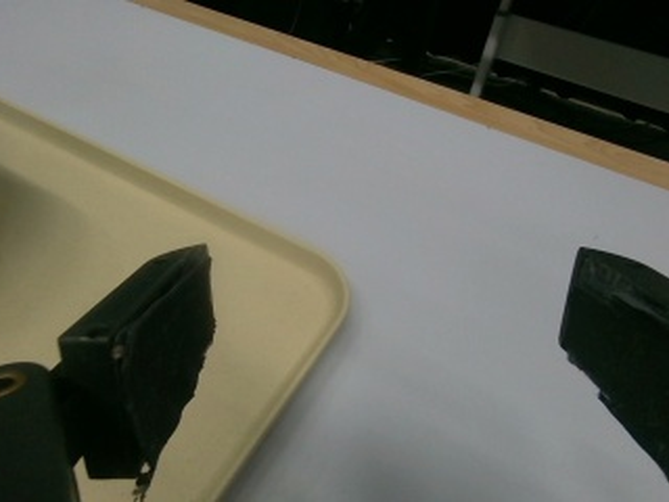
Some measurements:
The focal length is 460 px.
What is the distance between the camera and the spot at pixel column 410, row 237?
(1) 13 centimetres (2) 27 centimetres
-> 2
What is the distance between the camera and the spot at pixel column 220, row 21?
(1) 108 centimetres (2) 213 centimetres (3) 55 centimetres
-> 3
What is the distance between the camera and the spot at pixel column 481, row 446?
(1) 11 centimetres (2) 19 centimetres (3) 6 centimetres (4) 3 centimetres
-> 2
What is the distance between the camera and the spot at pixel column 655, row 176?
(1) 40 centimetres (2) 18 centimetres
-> 1
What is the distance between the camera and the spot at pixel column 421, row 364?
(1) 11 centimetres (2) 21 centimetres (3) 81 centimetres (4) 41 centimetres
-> 2
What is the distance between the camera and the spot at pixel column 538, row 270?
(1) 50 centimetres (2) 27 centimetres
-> 2
